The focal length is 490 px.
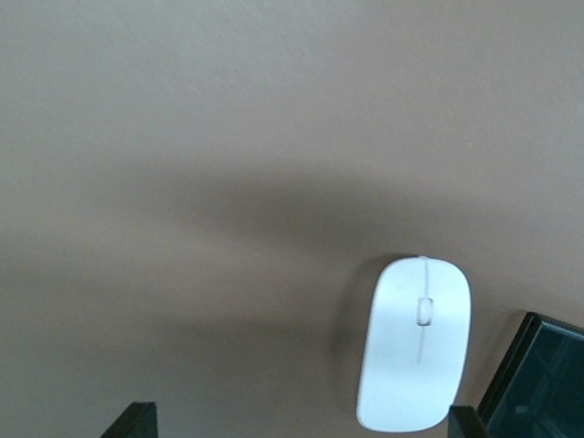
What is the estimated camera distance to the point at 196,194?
0.26 metres

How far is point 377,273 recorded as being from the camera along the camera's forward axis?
27.9 cm

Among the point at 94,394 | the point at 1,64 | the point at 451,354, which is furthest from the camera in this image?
the point at 94,394

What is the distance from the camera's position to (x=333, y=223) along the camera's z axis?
0.27 meters

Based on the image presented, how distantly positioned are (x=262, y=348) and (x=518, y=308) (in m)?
0.16

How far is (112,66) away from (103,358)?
15.6 cm

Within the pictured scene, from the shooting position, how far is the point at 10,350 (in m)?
0.28

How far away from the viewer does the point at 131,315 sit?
27.7 cm

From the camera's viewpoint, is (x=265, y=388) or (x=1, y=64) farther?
(x=265, y=388)

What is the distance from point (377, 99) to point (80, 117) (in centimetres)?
14.8

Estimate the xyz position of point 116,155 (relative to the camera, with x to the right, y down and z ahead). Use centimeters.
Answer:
(-8.7, -3.1, 25.5)

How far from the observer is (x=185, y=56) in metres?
0.25

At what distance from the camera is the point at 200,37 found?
9.60 inches

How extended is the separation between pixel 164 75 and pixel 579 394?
0.967 feet

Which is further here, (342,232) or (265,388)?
(265,388)

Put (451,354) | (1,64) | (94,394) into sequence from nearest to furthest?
1. (1,64)
2. (451,354)
3. (94,394)

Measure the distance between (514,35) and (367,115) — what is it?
88 mm

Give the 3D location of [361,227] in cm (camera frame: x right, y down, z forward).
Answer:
(3.9, 0.5, 27.2)

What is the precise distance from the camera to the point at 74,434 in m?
0.29

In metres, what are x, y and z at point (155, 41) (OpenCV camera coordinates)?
(-0.065, -0.085, 0.243)

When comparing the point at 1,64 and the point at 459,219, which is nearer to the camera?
the point at 1,64

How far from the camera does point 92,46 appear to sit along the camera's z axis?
0.24m

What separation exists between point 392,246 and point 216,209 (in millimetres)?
99
